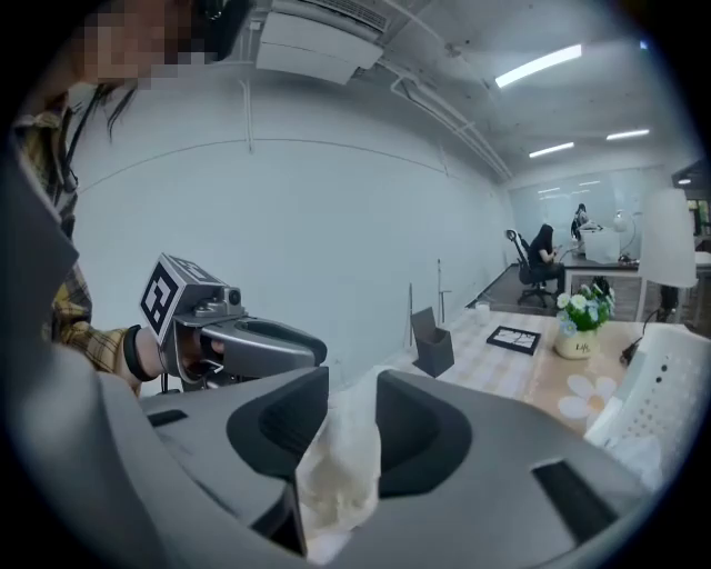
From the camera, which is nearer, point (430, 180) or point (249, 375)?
point (249, 375)

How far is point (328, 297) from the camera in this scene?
46.00 inches

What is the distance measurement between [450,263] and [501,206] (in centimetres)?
380.8

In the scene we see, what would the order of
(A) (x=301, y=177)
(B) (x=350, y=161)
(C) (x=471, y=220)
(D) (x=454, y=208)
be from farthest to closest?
(C) (x=471, y=220)
(D) (x=454, y=208)
(B) (x=350, y=161)
(A) (x=301, y=177)

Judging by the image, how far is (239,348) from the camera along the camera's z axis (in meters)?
0.108

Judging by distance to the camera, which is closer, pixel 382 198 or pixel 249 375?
pixel 249 375

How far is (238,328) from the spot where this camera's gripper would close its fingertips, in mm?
108

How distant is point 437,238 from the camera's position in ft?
6.039

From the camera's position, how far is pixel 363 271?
1323 millimetres

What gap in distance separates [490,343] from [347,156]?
1.609 meters

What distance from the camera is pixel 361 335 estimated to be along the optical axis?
1.308 metres

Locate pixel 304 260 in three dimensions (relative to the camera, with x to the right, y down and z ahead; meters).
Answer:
(-0.351, -0.145, 1.088)

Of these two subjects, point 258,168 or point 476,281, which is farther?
point 476,281

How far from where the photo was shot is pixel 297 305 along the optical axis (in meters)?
1.058

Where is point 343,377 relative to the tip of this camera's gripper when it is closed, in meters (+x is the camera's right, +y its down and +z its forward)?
(-0.101, 0.703, 1.117)

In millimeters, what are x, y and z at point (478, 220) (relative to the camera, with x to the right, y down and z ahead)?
(2187, -1116, 2549)

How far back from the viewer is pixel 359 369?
1294mm

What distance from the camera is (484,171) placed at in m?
3.085

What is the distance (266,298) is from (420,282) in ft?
4.630

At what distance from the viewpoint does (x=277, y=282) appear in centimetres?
99.4

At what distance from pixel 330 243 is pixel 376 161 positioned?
3.228 feet

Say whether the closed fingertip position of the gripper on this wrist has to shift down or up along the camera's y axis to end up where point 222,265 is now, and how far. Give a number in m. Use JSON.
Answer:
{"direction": "up", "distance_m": 0.154}

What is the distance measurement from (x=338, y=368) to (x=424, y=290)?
3.785ft

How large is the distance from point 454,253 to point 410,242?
90.7 cm

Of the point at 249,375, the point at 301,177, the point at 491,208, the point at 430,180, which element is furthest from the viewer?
the point at 491,208

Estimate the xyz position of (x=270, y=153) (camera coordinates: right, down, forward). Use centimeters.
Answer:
(-61.7, -91.2, 93.8)

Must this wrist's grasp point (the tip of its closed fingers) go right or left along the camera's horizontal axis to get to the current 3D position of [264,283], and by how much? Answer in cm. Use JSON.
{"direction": "left", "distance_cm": 56.3}
